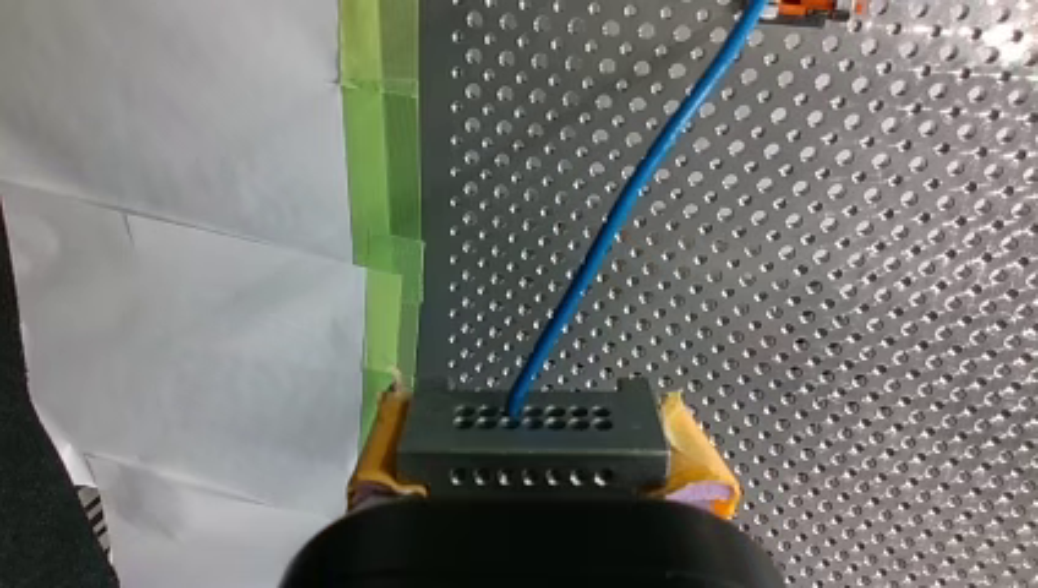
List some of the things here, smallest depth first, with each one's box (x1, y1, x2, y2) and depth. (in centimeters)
1. green tape: [340, 0, 424, 439]; 44.8 cm
2. white paper sheet: [0, 0, 353, 260]; 49.0 cm
3. white paper sheet: [0, 184, 365, 517]; 58.3 cm
4. white paper sheet: [91, 458, 328, 588]; 68.6 cm

